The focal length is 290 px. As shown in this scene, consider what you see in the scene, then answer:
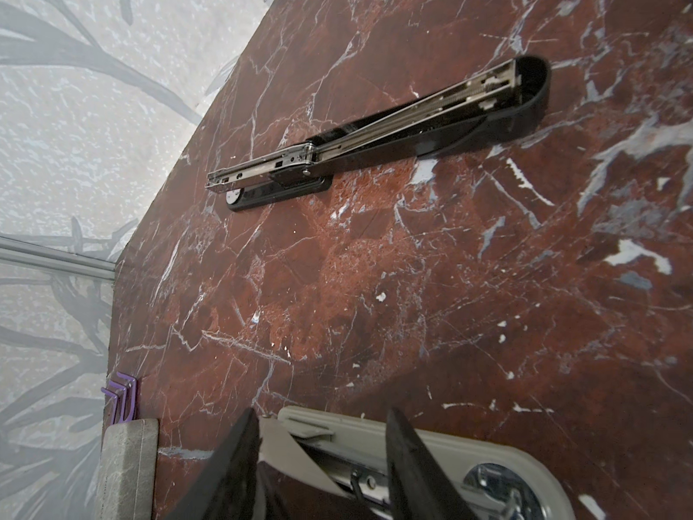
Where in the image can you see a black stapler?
[377,130]

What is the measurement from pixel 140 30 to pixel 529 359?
54.7 centimetres

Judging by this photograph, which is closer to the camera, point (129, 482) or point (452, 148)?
point (452, 148)

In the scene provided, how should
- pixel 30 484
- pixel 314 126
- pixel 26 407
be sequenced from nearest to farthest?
pixel 314 126 → pixel 30 484 → pixel 26 407

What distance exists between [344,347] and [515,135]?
0.144m

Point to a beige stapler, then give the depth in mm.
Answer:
(457, 453), 131 mm

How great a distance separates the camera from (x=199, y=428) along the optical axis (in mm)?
261

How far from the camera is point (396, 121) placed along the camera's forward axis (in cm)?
17.3

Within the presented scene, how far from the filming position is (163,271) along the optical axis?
0.401m

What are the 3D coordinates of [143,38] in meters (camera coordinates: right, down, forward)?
(-0.284, -0.288, 0.379)

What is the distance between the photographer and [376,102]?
0.735ft

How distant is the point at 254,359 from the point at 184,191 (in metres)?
0.306

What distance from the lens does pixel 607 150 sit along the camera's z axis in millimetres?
135

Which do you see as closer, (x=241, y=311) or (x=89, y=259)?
(x=241, y=311)

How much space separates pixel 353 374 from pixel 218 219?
0.245 metres

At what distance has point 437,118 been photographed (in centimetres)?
15.7

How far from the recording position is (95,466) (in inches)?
17.18

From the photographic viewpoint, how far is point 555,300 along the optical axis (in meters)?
0.133

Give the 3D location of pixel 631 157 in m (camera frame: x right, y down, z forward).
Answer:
(0.115, -0.039, 0.130)
